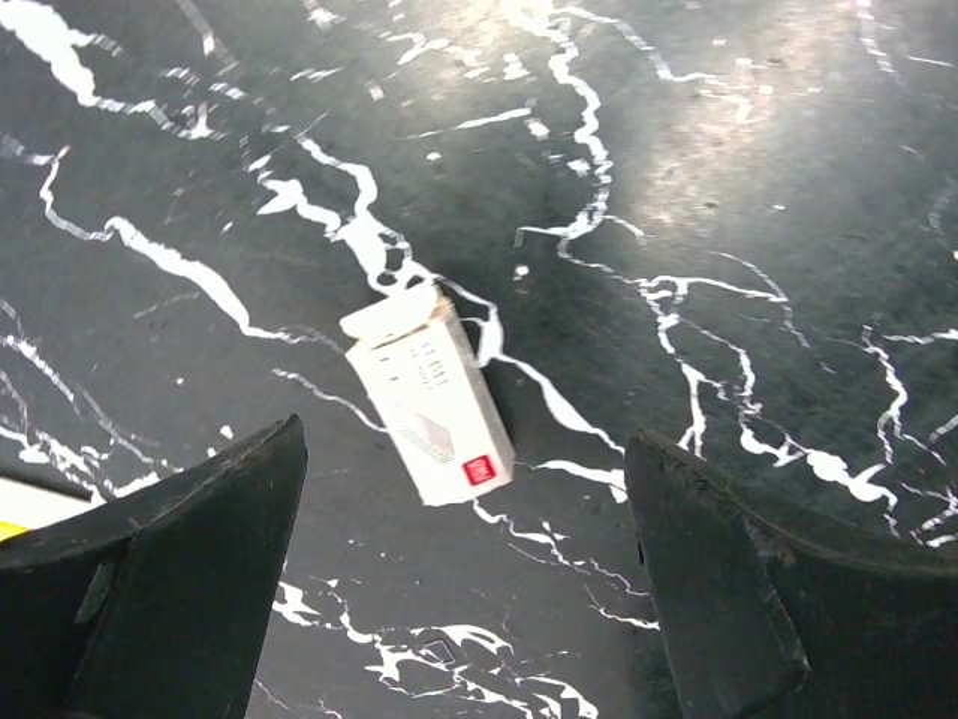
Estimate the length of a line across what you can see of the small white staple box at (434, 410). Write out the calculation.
Real size ≈ 6.4 cm
Endpoints: (385, 299), (474, 498)
Size in the image = √((474 - 385)² + (498 - 299)²) = 218 px
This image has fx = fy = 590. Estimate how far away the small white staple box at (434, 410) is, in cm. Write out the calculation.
Distance from the camera = focal length · real size / size in the image = 590 · 6.4 / 218 = 17.3 cm
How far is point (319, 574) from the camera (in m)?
0.219
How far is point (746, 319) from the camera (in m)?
0.168
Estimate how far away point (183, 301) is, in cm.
17.8
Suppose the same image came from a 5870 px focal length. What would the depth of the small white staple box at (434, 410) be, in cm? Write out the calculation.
Distance from the camera = focal length · real size / size in the image = 5870 · 6.4 / 218 = 172.3 cm
